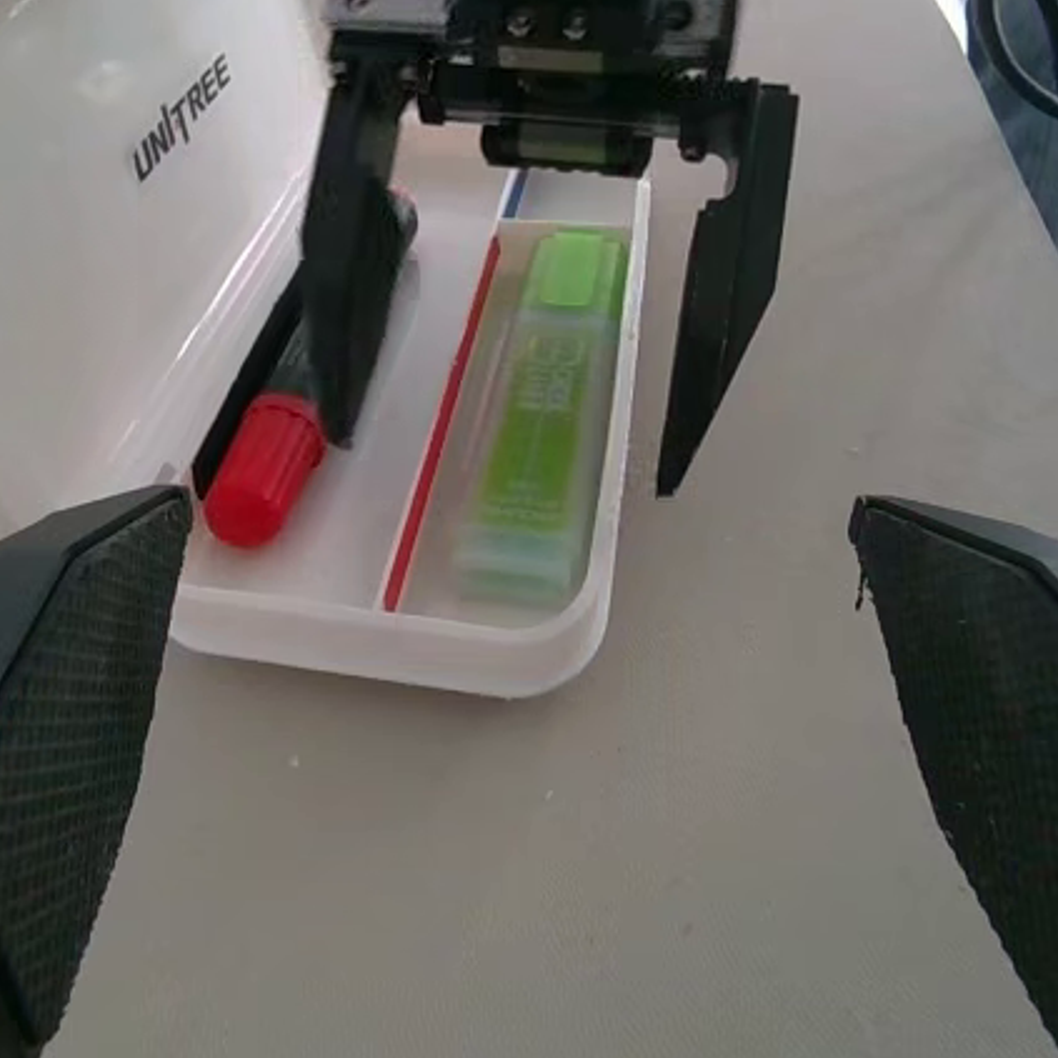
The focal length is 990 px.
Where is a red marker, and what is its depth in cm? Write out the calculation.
Pixel: (263, 468)
Edges: (241, 421), (319, 461)
Size in the image = √((319 − 241)² + (461 − 421)²) = 88 px
Real size ≈ 1.8 cm
Depth = focal length × real size ÷ size in the image = 990 × 1.8 ÷ 88 = 20.2 cm
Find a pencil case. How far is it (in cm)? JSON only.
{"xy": [483, 666], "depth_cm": 16.7}
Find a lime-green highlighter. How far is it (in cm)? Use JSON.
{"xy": [546, 396], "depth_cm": 20.9}
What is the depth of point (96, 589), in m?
0.08
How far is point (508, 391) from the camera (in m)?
0.21
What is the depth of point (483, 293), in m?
0.24
